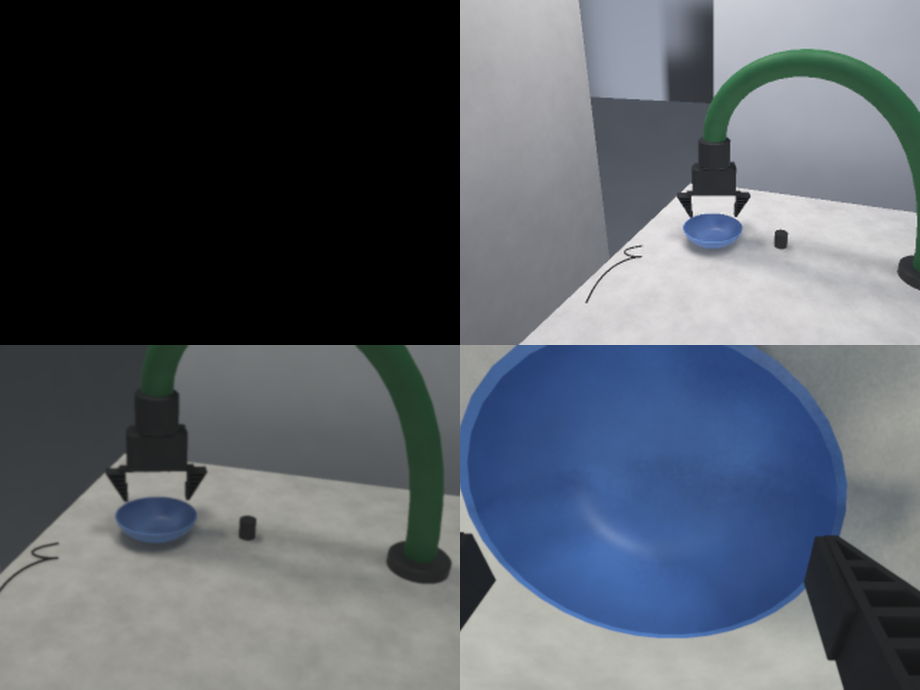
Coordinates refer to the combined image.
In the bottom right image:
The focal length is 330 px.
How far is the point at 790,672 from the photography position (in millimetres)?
220

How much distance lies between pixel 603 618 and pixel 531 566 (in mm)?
37

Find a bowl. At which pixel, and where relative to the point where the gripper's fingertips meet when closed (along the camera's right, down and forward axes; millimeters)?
(651, 482), offset (-4, -25, 46)

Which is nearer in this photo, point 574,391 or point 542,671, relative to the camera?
point 574,391

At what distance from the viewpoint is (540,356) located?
0.089 m

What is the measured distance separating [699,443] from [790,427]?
0.116ft

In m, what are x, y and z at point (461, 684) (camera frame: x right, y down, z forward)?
(-0.163, 0.119, 0.250)

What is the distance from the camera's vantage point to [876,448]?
12.6cm

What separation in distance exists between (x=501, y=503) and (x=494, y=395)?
43 millimetres

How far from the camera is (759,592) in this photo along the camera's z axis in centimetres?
14.1

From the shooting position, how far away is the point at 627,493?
0.141m

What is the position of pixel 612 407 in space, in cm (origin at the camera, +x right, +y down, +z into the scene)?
(-2.7, -3.9, 11.9)

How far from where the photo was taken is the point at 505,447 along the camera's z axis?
11.4cm

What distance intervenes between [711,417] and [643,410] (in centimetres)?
2.4

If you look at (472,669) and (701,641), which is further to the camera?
(472,669)

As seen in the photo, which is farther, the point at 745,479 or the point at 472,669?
the point at 472,669

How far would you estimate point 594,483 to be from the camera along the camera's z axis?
0.140m

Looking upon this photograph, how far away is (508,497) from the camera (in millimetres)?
124
